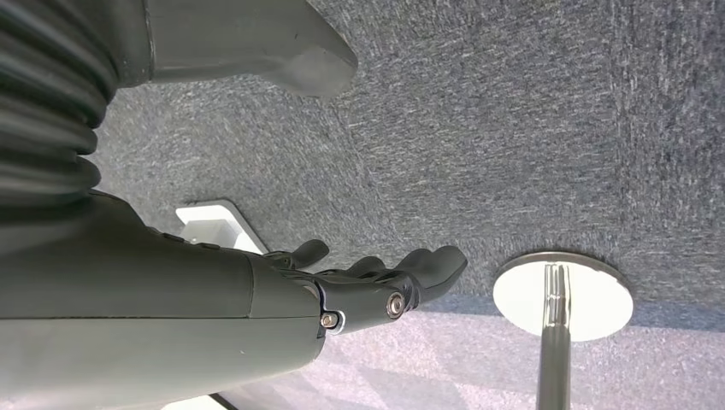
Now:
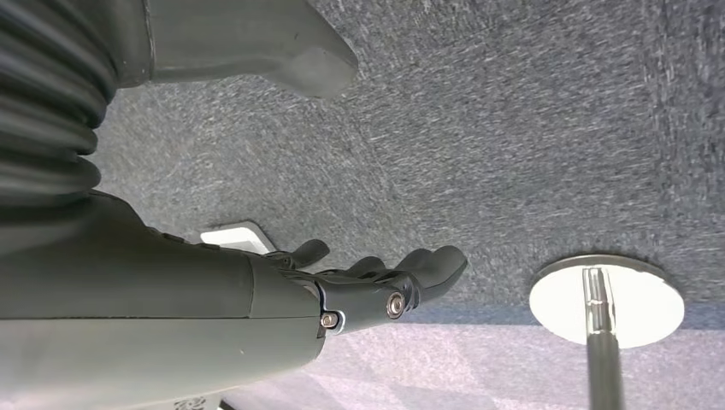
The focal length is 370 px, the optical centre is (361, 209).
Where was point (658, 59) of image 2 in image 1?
[624, 68]
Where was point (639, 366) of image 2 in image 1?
[590, 358]
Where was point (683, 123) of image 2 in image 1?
[643, 131]
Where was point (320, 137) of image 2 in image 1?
[298, 119]
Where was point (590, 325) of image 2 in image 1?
[547, 317]
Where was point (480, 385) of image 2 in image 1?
[444, 371]
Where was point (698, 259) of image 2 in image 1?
[649, 261]
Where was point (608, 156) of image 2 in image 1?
[573, 158]
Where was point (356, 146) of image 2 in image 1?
[333, 131]
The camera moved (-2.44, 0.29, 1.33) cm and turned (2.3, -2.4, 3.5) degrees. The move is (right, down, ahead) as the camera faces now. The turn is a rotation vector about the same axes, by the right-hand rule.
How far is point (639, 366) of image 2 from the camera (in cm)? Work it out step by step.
In image 1: (590, 358)
Lens distortion: small
Without the rotation = (590, 358) rotated by (-2.3, 2.4, -3.5) degrees = (626, 365)
Parallax in x = 626 - 639 = -13 px
Pixels from centre = 626 - 361 = 265 px
Depth = (focal length * move right - pixels from centre * move ahead) / parallax = (370 * (-2.44) - 265 * 1.33) / (-13) = (-902.8 - 352.45) / (-13) = -1255.25 / (-13) = 96.6 cm
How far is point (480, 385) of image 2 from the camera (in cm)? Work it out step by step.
In image 1: (444, 371)
Lens distortion: small
Without the rotation = (444, 371) rotated by (-2.3, 2.4, -3.5) degrees = (473, 385)
Parallax in x = 473 - 480 = -7 px, too small to triangulate
Depth by eye ~ 133.8 cm
